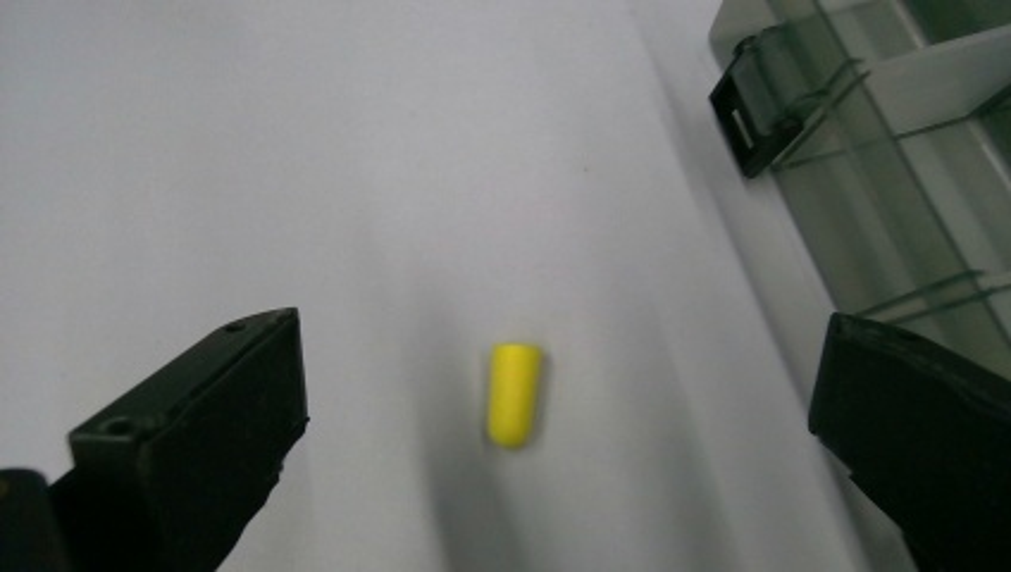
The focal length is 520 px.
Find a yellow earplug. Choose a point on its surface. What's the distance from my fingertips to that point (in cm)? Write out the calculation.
Where the fingertips would meet: pixel (545, 325), depth ≈ 11.2 cm
Yellow earplug: pixel (513, 380), depth ≈ 12.2 cm
Forward = object depth − fingertip depth = 12.2 − 11.2 = 1.0 cm
Right of the fingertips ≈ -0.7 cm
Down from the fingertips ≈ 1.4 cm
Straight-line distance = √(forward² + right² + down²) = √(1.0² + (-0.7)² + 1.4²) = 1.9 cm
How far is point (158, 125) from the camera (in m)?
0.158
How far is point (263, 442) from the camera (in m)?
0.074
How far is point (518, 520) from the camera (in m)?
0.123
